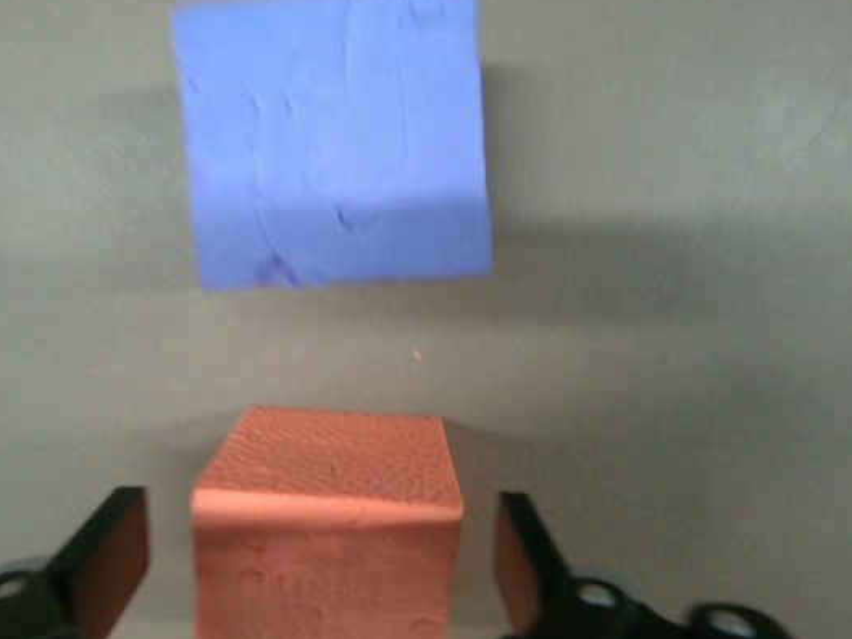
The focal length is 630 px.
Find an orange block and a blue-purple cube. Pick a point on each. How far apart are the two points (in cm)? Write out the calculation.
Orange block: pixel (325, 546), depth: about 13.9 cm
Blue-purple cube: pixel (333, 134), depth: about 12.8 cm
Difference in the image plane: about 8.9 cm
Depth difference = 13.9 - 12.8 = 1.1 cm
Distance = sqrt(difference in the image plane^2 + depth difference^2) = sqrt(8.9^2 + 1.1^2) = 9.0 cm
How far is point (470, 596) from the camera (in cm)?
20.1
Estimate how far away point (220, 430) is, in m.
0.198
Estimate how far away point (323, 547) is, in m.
0.139
